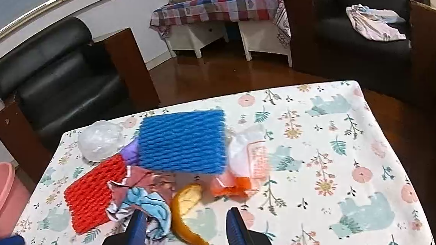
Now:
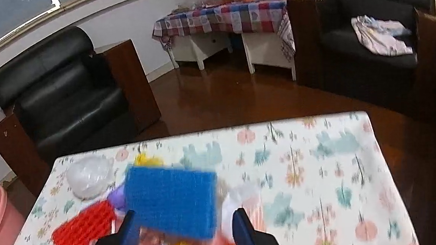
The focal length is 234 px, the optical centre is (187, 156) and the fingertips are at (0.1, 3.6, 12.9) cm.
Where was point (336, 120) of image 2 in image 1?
[328, 86]
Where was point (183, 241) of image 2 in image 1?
[194, 182]
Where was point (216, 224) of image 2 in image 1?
[225, 161]
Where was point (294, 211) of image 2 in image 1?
[294, 159]
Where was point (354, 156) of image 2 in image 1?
[346, 115]
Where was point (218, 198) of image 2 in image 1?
[226, 139]
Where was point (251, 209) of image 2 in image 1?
[255, 153]
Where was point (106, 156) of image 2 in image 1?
[115, 122]
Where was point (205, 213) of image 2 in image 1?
[216, 150]
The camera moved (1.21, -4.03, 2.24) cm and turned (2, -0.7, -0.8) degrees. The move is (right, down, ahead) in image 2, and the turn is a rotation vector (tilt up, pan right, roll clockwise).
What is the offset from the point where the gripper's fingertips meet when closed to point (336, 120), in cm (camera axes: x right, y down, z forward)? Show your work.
Match in image 1: (328, 86)
Lens distortion: too large to triangulate
Depth ~ 25.7 cm
Right of the camera ~ 19.3 cm
Down from the camera ~ -4.7 cm
Offset = (right, down, depth) - fingertips = (19.3, -4.7, 25.7) - (0.1, 3.6, 12.9) = (19.2, -8.3, 12.8) cm
Would the fingertips close on that exact spot? no
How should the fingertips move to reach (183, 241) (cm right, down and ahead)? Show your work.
Match in image 1: (194, 182)
Lens distortion: small
With the camera's turn undone = (194, 182) rotated by (-2, 0.7, 0.8) degrees = (196, 190)
Shift in y = 190 - 241 = -51 px
Pixels from centre = 190 - 156 = 34 px
Depth = (focal length * move down - pixels from centre * move ahead) / shift = (234 * (-4.03) - 34 * 2.24) / (-51) = (-943.02 - 76.16) / (-51) = -1019.18 / (-51) = 20.0 cm
Right of the camera ~ -0.4 cm
Down from the camera ~ 7.6 cm
Offset = (right, down, depth) - fingertips = (-0.4, 7.6, 20.0) - (0.1, 3.6, 12.9) = (-0.5, 4.0, 7.1) cm
Would the fingertips close on that exact spot? no
